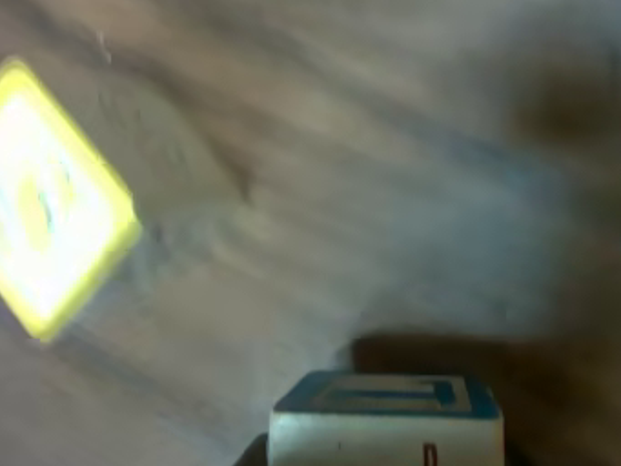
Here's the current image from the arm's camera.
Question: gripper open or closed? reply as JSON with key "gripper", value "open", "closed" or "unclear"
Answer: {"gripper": "unclear"}

Question: Please tell me the depth of the spot at (383, 386) as seen from the camera.
Answer: approximately 9.1 cm

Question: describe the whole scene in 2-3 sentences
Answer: Two pale blocks with coloured borders are seen over a blurry, streaked grey-brown surface. The one on the left has a yellow border and a very bright, washed-out face, and the one at the bottom edge has a blue border on its top and is partly cut off. There are dark shapes beside the bottom block and a brownish blur toward the upper right.

Question: What's the depth of the yellow-faced block at pixel (37, 195) in this frame?
Answer: approximately 9.2 cm

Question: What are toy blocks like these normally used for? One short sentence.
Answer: They're normally used by children for stacking, building and learning.

Question: Compare the depth of the spot at (213, 81) and the spot at (559, 221); which is closer to the camera?
Answer: the spot at (559, 221)

Question: Estimate depth: the spot at (505, 30).
Answer: approximately 8.9 cm

